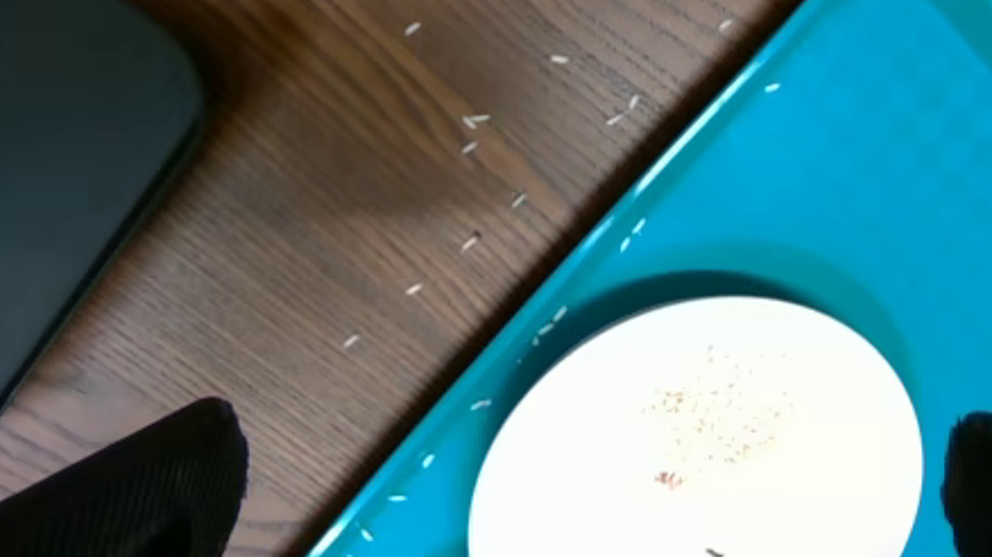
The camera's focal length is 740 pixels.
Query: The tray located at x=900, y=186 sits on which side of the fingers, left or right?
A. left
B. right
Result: B.
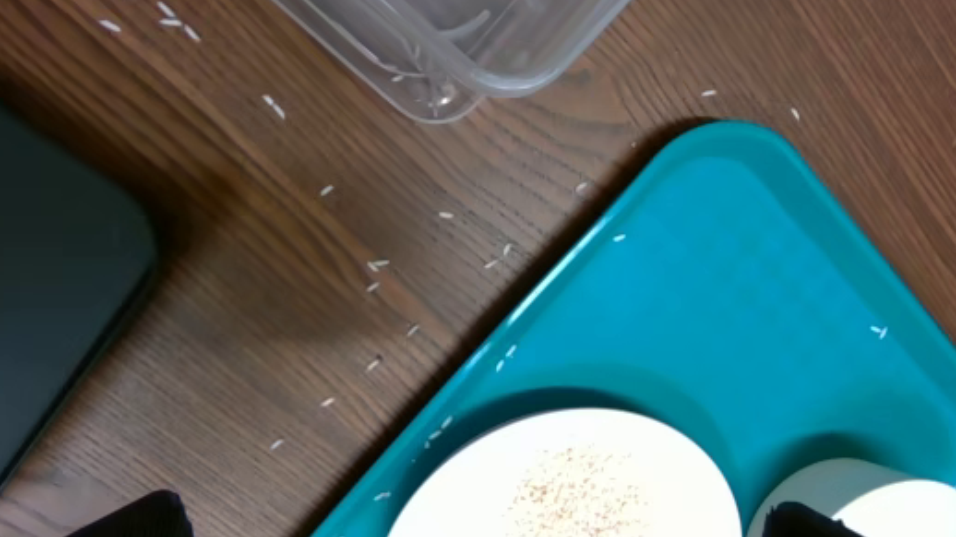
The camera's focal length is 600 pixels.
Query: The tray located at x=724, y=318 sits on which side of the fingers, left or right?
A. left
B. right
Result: B.
